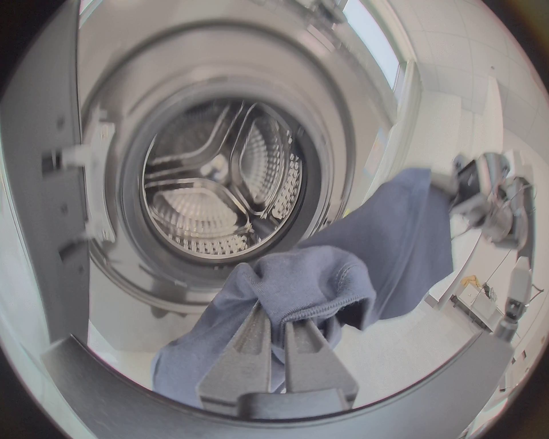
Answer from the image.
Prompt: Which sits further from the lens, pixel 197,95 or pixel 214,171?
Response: pixel 214,171

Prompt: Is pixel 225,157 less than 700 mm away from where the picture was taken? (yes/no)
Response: yes

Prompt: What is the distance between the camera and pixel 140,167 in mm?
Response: 127

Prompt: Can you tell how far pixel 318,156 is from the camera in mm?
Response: 219

